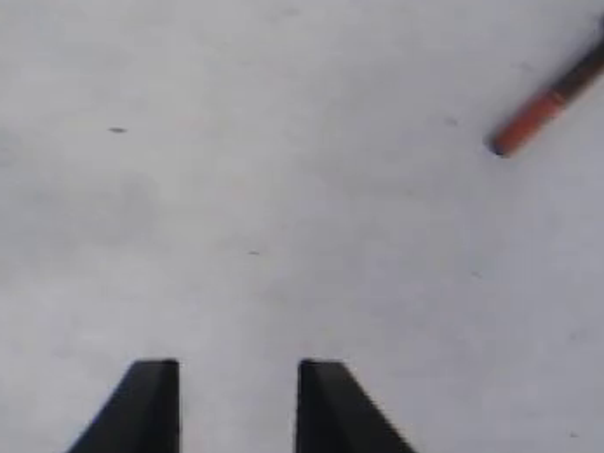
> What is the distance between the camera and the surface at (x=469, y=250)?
33.5cm.
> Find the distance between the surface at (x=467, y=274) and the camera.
33.4cm.
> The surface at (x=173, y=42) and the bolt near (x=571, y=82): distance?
15.6cm.
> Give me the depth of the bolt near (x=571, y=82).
34.4cm.
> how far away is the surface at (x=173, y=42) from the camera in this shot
33.0cm.
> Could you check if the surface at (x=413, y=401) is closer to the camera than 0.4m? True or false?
True.
